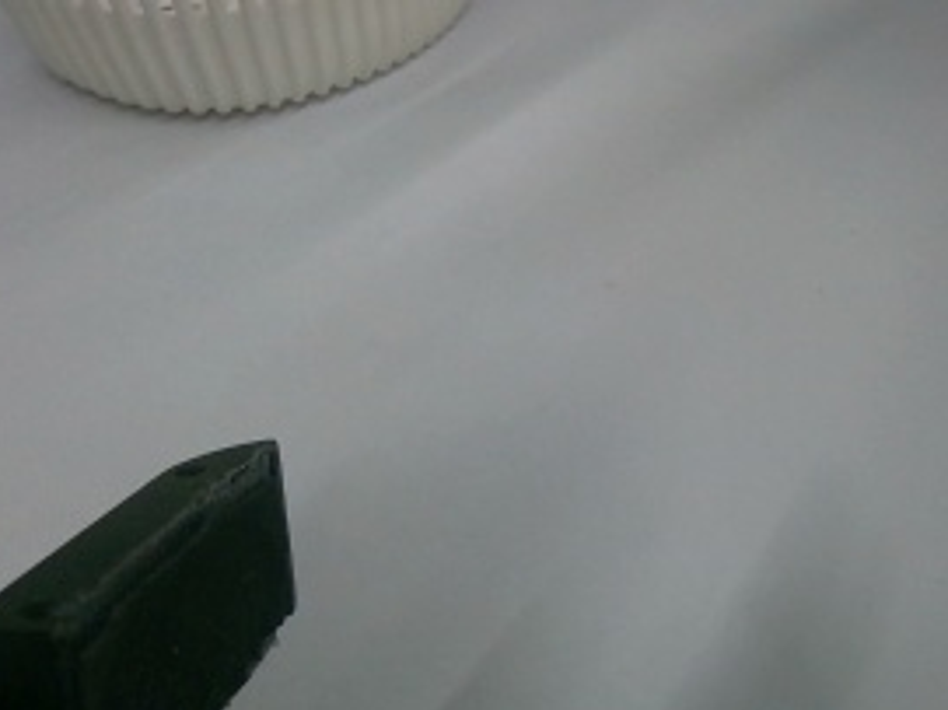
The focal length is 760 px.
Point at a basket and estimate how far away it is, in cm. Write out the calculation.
Position in the image: (236, 54)
Edge pixels: (40, 57), (411, 57)
Size in pixels = 411 - 40 = 371 px
Physical size: about 10.4 cm
Distance = focal length * physical size / size in pixels = 760 * 10.4 / 371 = 21.3 cm
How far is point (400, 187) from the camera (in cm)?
21.0
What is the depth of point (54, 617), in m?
0.056
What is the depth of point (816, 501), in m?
0.160
